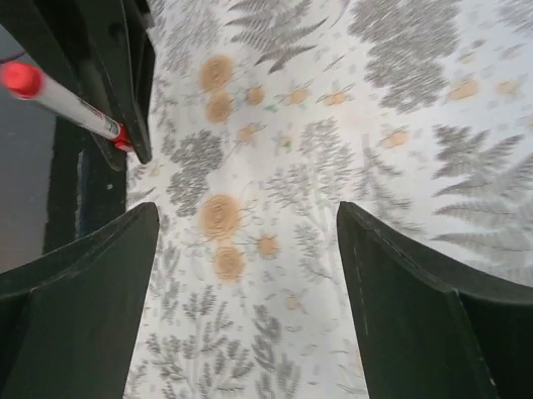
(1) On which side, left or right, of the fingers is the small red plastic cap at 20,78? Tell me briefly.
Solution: Looks like left.
